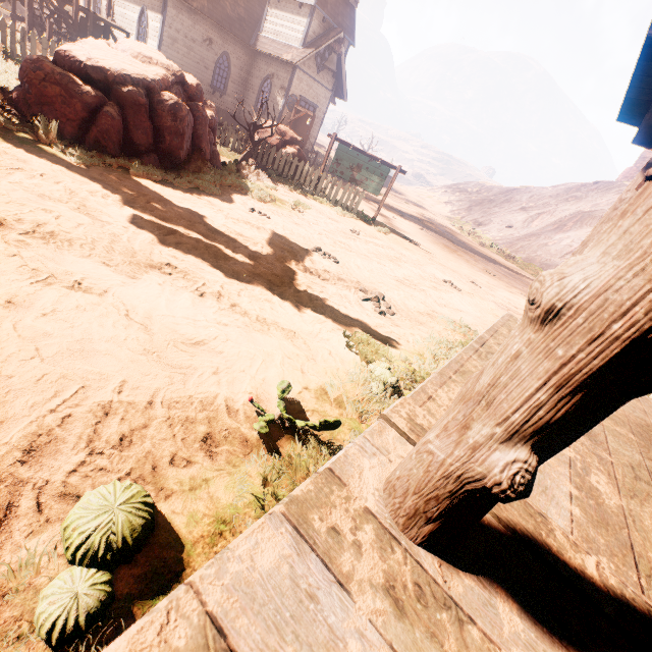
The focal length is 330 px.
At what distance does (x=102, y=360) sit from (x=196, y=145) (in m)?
7.64

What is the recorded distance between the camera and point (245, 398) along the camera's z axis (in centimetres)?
261

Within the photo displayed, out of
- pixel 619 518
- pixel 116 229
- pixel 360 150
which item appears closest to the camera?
pixel 619 518

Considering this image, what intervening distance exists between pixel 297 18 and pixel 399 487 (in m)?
26.3

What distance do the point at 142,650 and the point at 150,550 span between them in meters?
1.14

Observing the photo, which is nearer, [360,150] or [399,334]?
[399,334]

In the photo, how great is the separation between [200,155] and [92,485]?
7.84 metres

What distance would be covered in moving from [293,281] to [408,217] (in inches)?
820

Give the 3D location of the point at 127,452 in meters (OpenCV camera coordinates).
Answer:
(-1.16, 0.74, 1.90)

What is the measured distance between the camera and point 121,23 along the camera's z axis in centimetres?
1958

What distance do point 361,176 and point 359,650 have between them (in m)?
14.3

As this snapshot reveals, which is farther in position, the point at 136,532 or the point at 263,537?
the point at 136,532

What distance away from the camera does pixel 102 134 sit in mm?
5965

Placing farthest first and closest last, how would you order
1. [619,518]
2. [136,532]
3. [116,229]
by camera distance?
[116,229], [619,518], [136,532]

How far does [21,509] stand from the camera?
4.91 feet

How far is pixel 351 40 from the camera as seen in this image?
21531 mm

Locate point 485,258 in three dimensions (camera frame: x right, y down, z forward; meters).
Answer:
(10.78, -4.58, 22.05)

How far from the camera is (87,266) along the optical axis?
3.21 metres

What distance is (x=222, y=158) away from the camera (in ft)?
38.2

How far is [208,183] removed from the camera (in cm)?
750

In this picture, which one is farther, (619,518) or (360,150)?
(360,150)

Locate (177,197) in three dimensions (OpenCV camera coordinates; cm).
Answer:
(-277, -241, 610)

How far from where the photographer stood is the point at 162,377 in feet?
8.07
